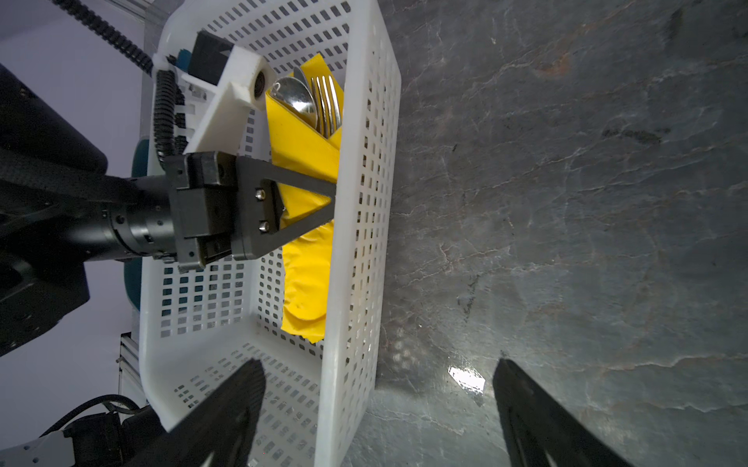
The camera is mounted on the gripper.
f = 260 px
How far is the spoon seen at (289, 91) displaced vertically from the end effector's aim, in the end effector frame (mm)?

In the tool frame, the up-or-down offset from the tool line to the spoon seen at (289, 91) is 82 millimeters up.

What forward distance along the gripper's pointing direction separates the fingertips from the white basket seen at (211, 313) (mm)?

Only counting the approach direction, the white basket is forward of the fingertip plane by 165 millimeters.

Left or right: where is the spoon seen at (289, 91) relative to the jaws?

To bring the tool in line with the spoon seen at (289, 91), nudge it left.

